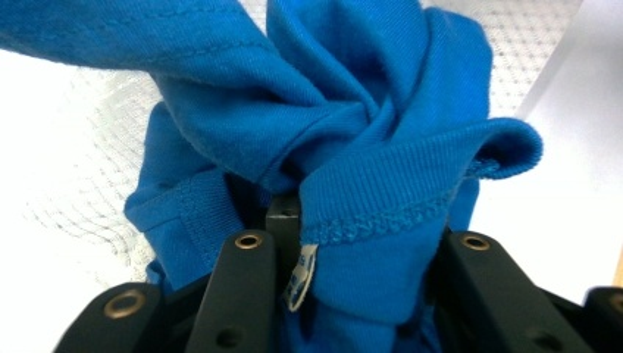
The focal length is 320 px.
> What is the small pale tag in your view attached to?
The blue fabric
> what depth is the spot at (78, 152) at
Give it in cm.
17.7 cm.
> The blue cloth @ (344, 147) — depth, in cm?
8.2 cm.
> Camera distance of the small white label @ (301, 275), in cm?
7.7 cm.
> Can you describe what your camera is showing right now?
A crumpled blue garment with ribbed, stitched edges is held up close by my black gripper, above a pale textured surface.
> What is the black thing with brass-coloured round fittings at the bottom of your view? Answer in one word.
Gripper
> Range to the spot at (159, 212), in cm?
10.3 cm.
